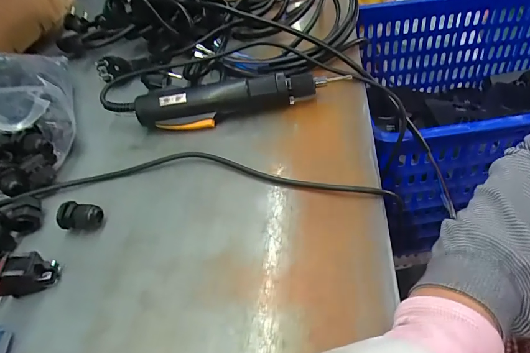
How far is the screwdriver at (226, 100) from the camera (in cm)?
42.6
